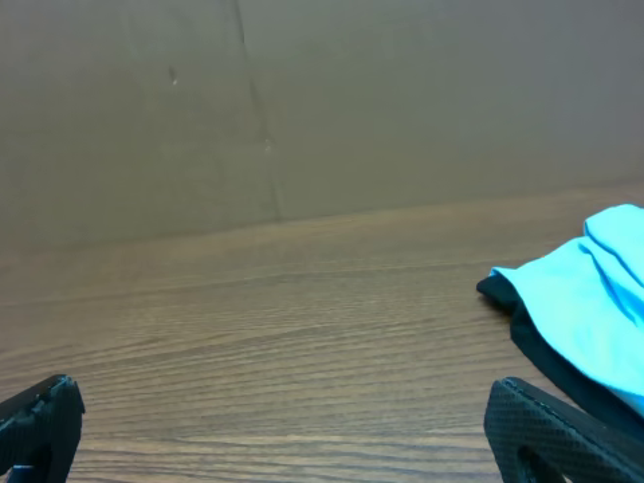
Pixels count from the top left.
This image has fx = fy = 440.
**Question:** From where this photo was taken, how far away is the brown cardboard wall at x=259, y=109?
Options: 32.6 centimeters | 18.5 centimeters | 57.4 centimeters
**Answer:** 57.4 centimeters

**Question:** What depth does the camera see the surface at x=392, y=275 at?
Options: 87.6 centimeters | 48.1 centimeters
**Answer:** 48.1 centimeters

**Question:** does the surface at x=617, y=399 sit closer to the lens than the surface at x=358, y=240 does
Options: Yes | No
**Answer:** Yes

**Question:** How far is it from the surface at x=392, y=275 over to the surface at x=177, y=164?
Options: 58.1 centimeters | 20.3 centimeters | 34.4 centimeters | 12.0 centimeters
**Answer:** 34.4 centimeters

**Question:** Range to the surface at x=572, y=77?
Options: 81.2 centimeters | 38.3 centimeters | 55.8 centimeters | 118.2 centimeters
**Answer:** 55.8 centimeters

